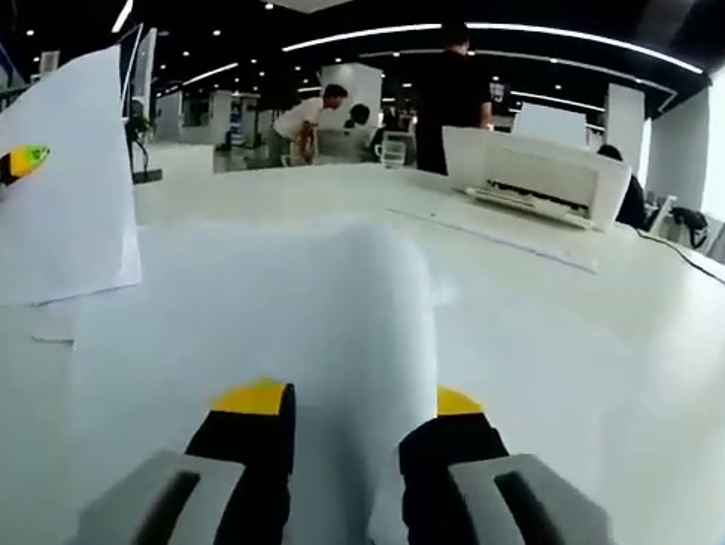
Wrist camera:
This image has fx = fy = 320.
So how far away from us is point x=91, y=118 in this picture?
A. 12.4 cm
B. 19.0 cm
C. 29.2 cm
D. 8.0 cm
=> B. 19.0 cm
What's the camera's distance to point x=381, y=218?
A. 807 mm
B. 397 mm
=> B. 397 mm
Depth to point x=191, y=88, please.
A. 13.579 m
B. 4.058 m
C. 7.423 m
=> B. 4.058 m
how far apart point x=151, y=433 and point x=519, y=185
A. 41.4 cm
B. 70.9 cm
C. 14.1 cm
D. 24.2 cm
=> B. 70.9 cm
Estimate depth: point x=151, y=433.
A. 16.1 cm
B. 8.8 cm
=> B. 8.8 cm
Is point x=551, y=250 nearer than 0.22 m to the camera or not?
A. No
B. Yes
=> A. No
